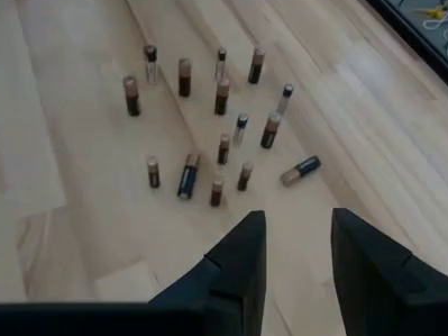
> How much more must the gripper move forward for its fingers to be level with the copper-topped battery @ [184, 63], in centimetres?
I'd say 31.3 centimetres.
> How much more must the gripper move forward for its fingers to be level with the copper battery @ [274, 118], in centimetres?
I'd say 27.2 centimetres.
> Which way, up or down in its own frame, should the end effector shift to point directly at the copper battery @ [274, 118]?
You'd move down.
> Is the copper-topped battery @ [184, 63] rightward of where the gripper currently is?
no
